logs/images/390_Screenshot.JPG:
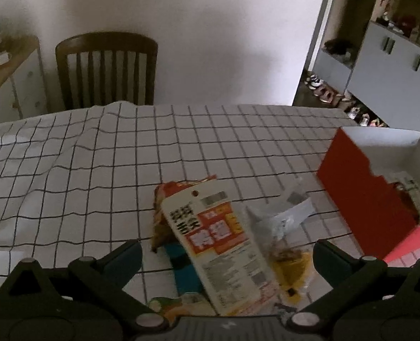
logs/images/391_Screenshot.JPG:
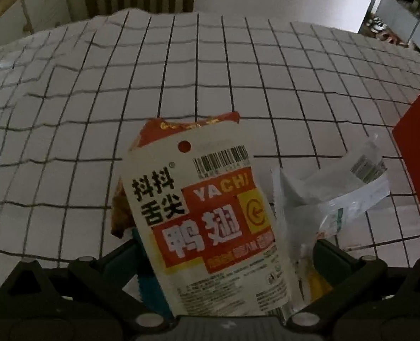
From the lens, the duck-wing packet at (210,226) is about 144 millimeters away.
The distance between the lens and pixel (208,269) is 140 millimeters.
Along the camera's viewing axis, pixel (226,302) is 139 millimeters out.
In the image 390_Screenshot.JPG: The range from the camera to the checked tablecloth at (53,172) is 377 millimeters.
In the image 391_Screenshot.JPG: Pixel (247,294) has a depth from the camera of 142 millimeters.
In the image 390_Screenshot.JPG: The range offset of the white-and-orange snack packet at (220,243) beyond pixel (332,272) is 170 millimeters.
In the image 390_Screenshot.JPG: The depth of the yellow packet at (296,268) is 281 millimeters.
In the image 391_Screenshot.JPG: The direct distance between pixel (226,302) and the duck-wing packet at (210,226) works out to 46 millimeters.
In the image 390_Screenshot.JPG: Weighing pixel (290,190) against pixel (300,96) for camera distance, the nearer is pixel (290,190).
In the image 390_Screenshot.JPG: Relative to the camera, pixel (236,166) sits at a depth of 448 millimeters.
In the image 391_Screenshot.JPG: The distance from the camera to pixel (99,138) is 244 millimeters.
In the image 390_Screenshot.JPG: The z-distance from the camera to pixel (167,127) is 506 millimeters.
